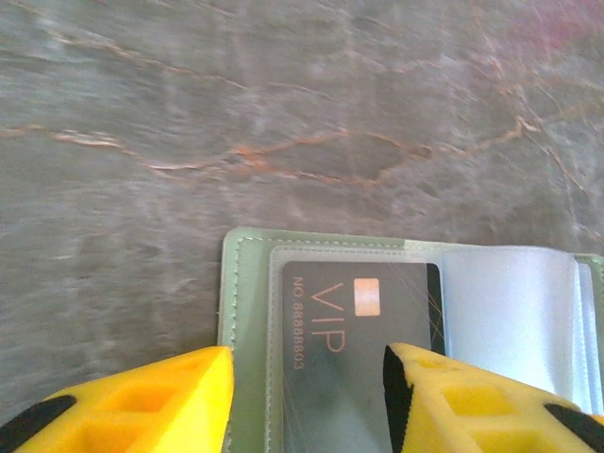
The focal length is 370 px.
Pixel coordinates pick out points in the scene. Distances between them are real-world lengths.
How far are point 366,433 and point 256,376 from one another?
0.134ft

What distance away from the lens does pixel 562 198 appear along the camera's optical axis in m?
0.16

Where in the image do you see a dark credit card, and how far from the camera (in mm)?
(359, 322), 117 mm

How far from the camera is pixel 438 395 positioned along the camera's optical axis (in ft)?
0.21

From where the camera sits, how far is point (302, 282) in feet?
0.37

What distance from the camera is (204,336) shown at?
99 mm

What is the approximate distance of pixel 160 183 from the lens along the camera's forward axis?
3.95 inches

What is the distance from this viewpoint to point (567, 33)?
0.18 m

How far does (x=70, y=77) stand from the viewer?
0.313ft

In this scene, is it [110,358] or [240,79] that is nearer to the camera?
[110,358]

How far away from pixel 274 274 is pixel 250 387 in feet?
0.10

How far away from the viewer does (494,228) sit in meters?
0.14

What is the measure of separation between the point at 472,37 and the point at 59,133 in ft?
0.52

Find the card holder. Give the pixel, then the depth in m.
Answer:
(247, 311), 0.105 m

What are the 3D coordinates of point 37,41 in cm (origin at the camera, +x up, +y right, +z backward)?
(4.7, -6.6, -9.4)

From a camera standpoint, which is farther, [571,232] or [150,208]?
[571,232]

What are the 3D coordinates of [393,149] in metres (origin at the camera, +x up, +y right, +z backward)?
(0.028, 0.034, -0.131)

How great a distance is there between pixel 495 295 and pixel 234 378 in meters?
0.09

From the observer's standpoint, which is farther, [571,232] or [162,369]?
[571,232]
